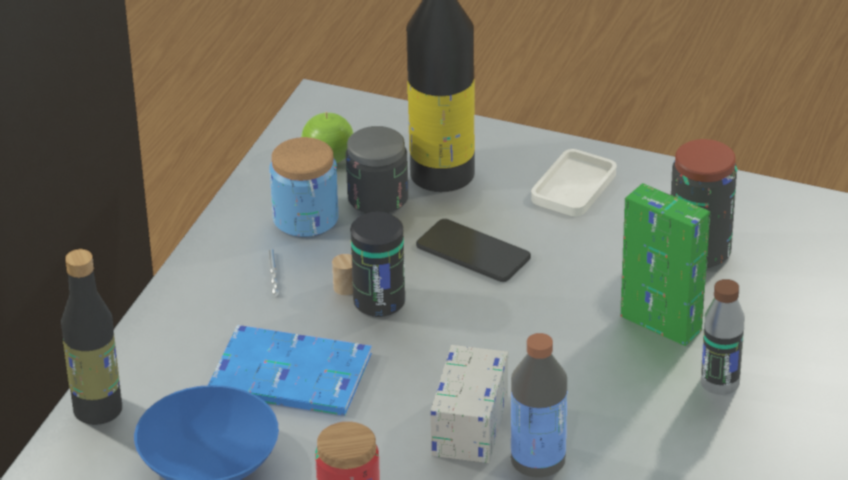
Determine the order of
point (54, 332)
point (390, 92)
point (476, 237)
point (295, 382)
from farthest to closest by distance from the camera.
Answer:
point (390, 92)
point (54, 332)
point (476, 237)
point (295, 382)

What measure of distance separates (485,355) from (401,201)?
40.0 cm

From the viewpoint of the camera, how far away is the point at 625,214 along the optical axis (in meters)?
3.134

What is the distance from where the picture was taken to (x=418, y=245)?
3346 mm

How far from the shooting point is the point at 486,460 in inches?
119.00

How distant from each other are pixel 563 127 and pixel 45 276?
1305 mm

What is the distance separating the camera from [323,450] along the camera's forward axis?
283.2 cm

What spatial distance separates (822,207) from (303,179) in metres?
0.688

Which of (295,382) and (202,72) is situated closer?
(295,382)

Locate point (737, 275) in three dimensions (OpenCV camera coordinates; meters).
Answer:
(0.400, 0.045, 3.296)

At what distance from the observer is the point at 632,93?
475.5 cm

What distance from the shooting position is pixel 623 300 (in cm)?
321.5

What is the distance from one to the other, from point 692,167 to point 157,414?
0.735 meters

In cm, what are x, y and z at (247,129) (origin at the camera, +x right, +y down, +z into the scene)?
(-32.0, -20.1, 468.5)

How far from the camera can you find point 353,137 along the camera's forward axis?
338.8 cm

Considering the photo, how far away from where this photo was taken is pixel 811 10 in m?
4.967

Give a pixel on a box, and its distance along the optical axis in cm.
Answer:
(664, 263), 313.4 cm

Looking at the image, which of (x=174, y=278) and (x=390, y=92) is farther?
(x=390, y=92)
